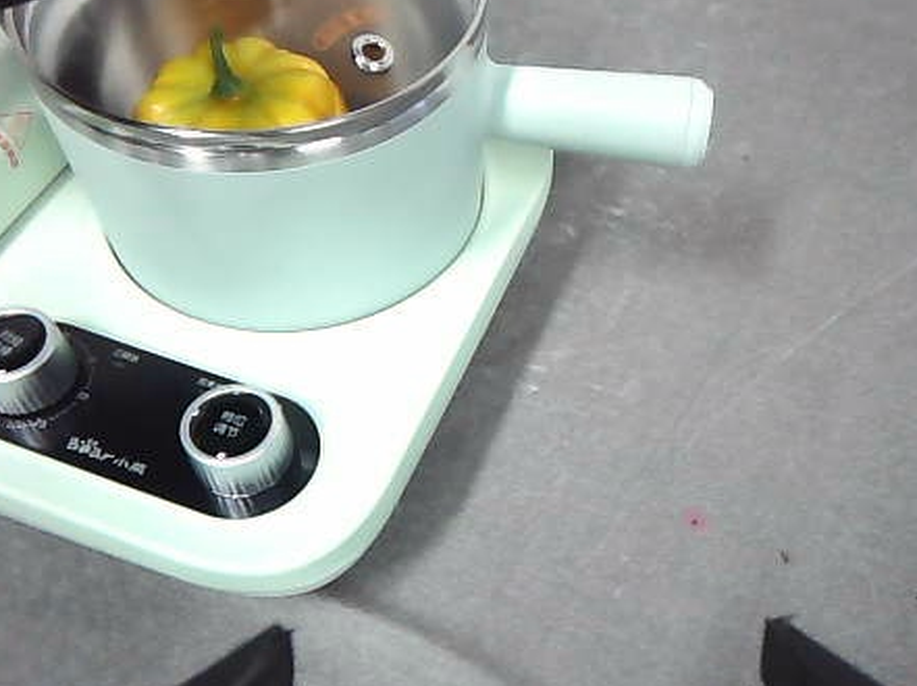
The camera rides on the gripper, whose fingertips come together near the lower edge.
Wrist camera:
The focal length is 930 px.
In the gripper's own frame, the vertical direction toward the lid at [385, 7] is up.
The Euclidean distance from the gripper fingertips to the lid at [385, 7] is 30 cm.
